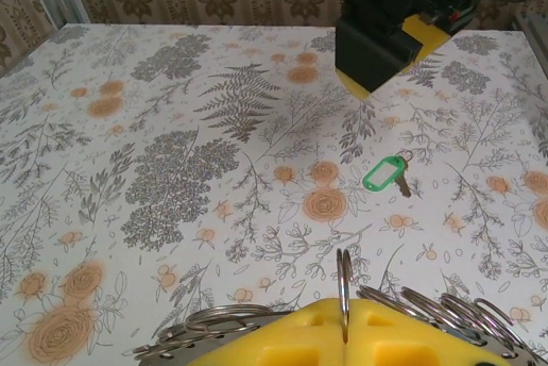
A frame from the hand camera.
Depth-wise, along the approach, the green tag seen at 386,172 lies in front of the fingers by 28.8 centimetres.
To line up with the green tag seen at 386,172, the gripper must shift right.
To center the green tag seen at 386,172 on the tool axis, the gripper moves 4.4 centimetres to the right and 10.7 centimetres down.
